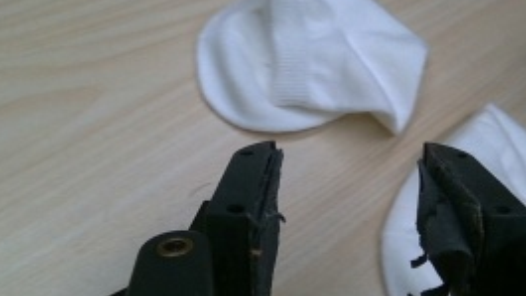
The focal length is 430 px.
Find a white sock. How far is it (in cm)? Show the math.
Location: (308, 58)
Endpoints: (199, 42), (423, 45)
Size in pixels = sqrt((423 - 199)^2 + (45 - 42)^2) = 224 px
True size ≈ 10.3 cm
Distance = focal length * true size / size in pixels = 430 * 10.3 / 224 = 19.8 cm
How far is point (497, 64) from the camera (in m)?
0.229
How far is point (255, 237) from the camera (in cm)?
7.3
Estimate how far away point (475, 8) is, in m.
0.252
